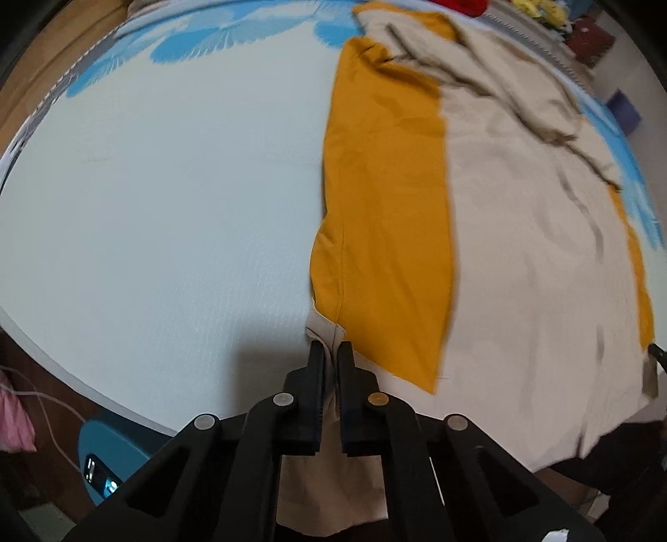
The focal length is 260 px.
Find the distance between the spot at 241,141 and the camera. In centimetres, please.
17 centimetres.
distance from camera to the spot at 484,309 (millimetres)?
The depth is 147 millimetres.
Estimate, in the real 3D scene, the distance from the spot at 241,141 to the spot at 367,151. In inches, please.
Approximately 4 inches.
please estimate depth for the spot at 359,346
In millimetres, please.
The spot at 359,346 sits about 125 millimetres away.
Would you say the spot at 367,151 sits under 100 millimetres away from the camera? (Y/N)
N
